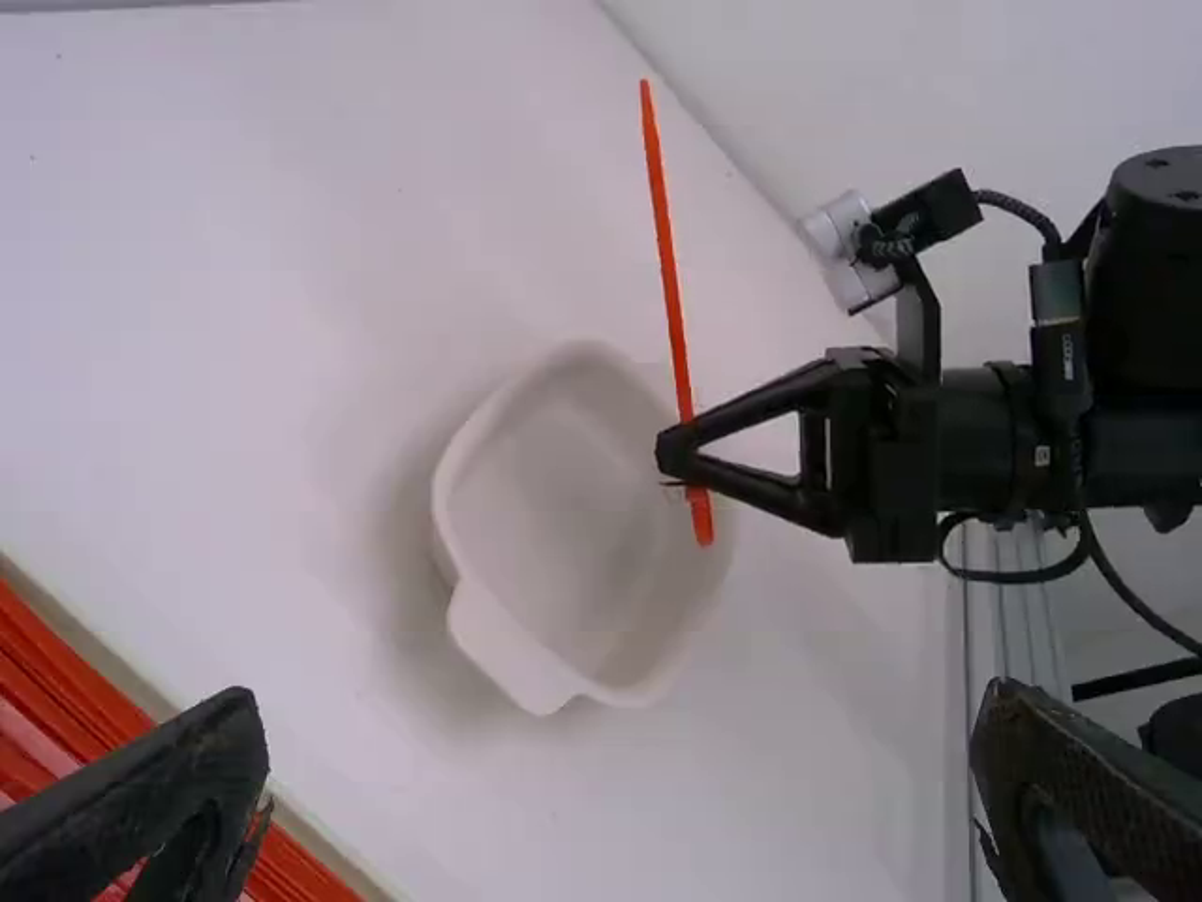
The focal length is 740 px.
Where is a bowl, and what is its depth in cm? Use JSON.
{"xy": [547, 566], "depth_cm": 35.9}
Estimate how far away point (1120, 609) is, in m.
1.01
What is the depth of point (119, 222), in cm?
30.2
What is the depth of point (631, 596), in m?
0.38
